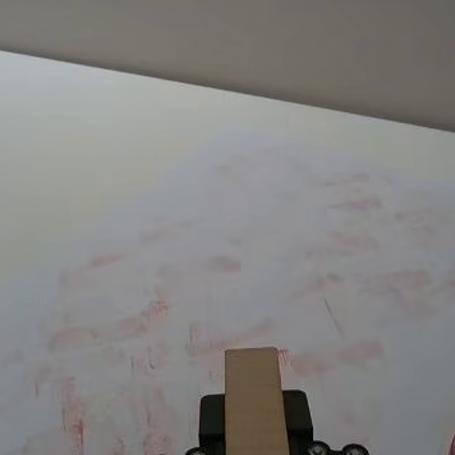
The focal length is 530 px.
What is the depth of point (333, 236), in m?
0.299
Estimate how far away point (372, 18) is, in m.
0.382
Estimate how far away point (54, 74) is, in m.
0.464
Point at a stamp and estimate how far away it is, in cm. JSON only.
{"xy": [254, 423], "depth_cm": 15.6}
